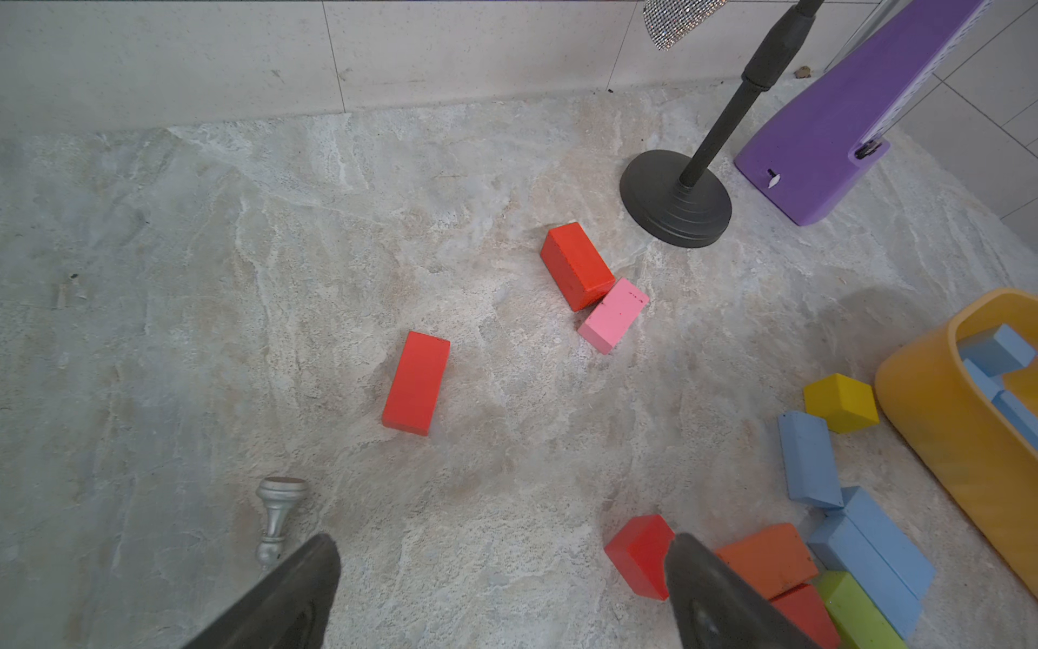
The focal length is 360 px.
Estimate the actual length of the red brick at (423,359).
(a) 3 cm
(b) 6 cm
(b)
Measure the width of the red brick at (423,359) from the image.
(a) 3 cm
(b) 10 cm
(c) 17 cm
(d) 5 cm
(a)
Which of these two is further from the camera: the yellow cube, the lime green brick at (863,627)?
(a) the lime green brick
(b) the yellow cube
(b)
